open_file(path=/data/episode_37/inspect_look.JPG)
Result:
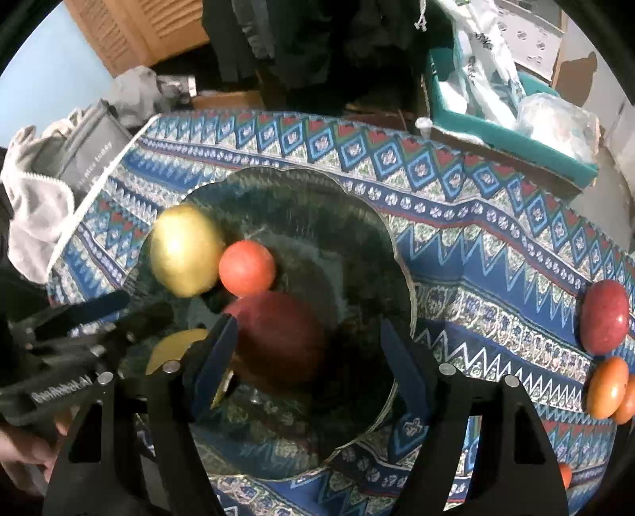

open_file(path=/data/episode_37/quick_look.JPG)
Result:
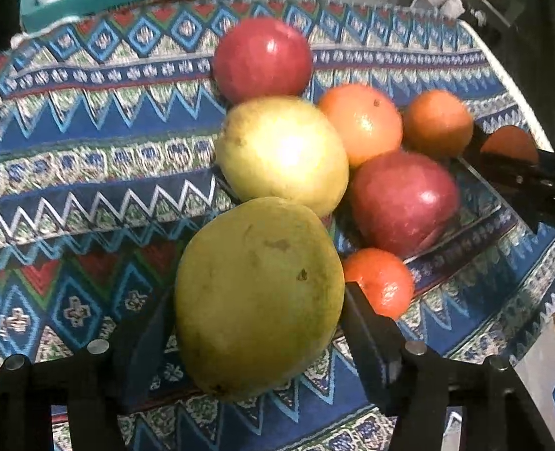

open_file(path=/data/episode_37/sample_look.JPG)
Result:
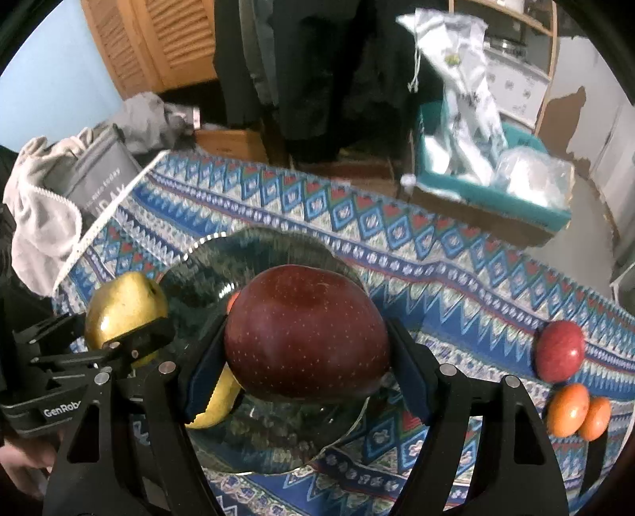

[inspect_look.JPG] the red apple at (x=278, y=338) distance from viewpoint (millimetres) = 128
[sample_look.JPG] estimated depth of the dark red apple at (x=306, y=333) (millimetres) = 82
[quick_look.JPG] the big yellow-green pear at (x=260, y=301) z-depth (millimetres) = 85
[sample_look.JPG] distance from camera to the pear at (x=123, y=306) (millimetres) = 124
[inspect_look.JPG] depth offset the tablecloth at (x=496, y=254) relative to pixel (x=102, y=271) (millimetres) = -117
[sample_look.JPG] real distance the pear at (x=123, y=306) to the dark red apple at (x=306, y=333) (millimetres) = 126
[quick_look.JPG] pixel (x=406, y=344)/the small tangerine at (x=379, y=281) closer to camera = pixel (x=406, y=344)
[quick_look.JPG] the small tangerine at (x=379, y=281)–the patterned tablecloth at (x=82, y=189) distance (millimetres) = 173
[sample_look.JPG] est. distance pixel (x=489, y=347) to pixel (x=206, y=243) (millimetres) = 328
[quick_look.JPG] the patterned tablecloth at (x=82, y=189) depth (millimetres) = 149
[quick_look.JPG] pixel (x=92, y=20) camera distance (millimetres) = 184
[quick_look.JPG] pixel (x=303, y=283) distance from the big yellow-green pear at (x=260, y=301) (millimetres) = 14
